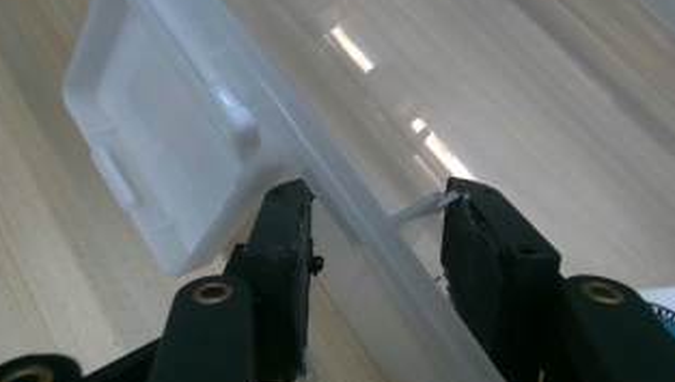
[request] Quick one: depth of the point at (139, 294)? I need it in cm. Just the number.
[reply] 16.6
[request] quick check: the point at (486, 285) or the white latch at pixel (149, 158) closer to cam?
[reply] point at (486, 285)
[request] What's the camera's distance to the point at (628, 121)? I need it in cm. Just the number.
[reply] 20.9
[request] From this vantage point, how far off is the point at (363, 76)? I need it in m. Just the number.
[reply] 0.208
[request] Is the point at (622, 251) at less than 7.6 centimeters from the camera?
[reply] Nope.
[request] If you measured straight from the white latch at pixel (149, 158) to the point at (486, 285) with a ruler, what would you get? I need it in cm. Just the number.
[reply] 9.3
